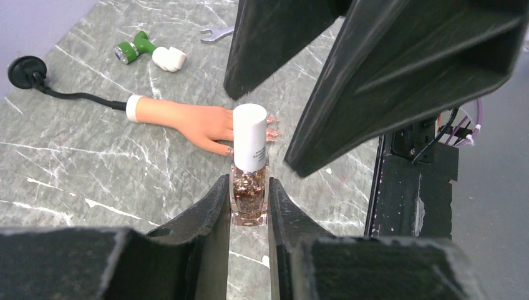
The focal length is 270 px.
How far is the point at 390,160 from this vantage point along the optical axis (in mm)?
458

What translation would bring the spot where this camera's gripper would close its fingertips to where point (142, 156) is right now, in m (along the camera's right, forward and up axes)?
(-0.202, 0.313, 0.009)

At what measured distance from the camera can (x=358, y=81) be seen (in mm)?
83

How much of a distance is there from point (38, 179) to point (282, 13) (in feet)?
1.653

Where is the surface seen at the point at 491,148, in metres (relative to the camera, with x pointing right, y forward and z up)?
(0.404, 0.471, 0.006)

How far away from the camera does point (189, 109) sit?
46.4 cm

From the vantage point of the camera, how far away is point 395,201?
16.79 inches

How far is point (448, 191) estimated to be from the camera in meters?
0.433

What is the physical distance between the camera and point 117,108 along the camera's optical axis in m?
0.488

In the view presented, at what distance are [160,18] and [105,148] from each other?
34.6 cm

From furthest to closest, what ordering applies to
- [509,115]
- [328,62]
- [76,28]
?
[76,28] > [509,115] > [328,62]

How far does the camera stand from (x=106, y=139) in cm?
47.8

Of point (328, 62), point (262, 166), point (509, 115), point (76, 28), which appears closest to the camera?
point (328, 62)

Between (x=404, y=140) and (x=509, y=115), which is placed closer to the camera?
(x=404, y=140)

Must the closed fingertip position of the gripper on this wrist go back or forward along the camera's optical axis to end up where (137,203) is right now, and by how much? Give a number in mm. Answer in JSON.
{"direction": "forward", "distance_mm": 276}

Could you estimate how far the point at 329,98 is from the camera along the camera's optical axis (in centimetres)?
8.4

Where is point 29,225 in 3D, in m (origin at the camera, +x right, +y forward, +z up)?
(-0.360, 0.408, -0.112)

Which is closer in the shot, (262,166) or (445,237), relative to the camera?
(262,166)

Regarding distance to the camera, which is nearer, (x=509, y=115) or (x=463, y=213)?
(x=463, y=213)

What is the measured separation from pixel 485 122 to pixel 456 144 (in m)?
0.086

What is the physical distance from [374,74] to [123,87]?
0.555 m

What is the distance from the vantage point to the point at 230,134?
455mm

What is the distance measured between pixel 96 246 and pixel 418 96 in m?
0.106

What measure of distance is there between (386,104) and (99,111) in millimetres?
545

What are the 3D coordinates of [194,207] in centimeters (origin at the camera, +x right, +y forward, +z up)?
(-2.5, 9.7, -2.0)

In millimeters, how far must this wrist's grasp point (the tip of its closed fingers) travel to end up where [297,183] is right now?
302

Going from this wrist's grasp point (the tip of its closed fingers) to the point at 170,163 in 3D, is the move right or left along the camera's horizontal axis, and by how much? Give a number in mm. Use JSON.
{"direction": "left", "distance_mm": 152}
